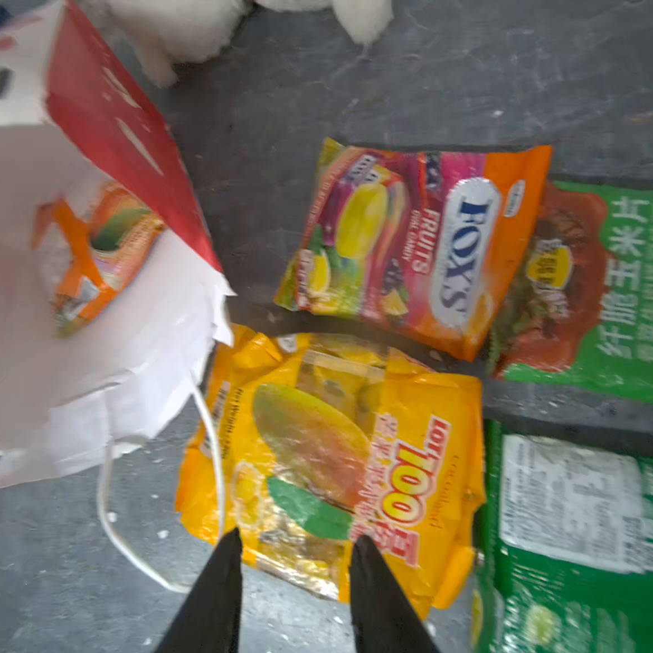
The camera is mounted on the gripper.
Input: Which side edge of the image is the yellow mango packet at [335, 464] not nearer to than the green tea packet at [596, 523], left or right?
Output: right
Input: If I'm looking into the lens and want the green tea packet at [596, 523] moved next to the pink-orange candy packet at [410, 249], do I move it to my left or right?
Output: right
